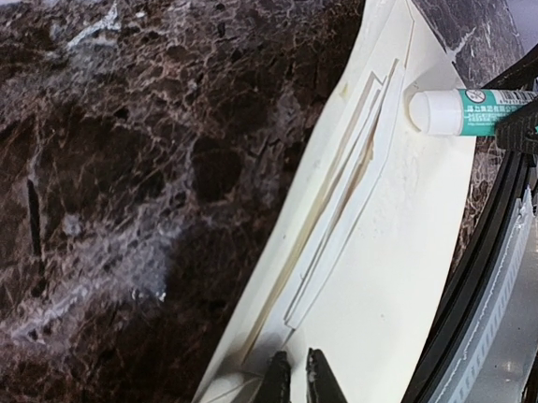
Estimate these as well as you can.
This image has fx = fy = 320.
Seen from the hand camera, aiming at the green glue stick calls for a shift up.
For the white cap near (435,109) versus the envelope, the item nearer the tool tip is the envelope.
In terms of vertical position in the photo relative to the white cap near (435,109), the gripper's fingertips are further down.
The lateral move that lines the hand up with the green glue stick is 7 cm right.
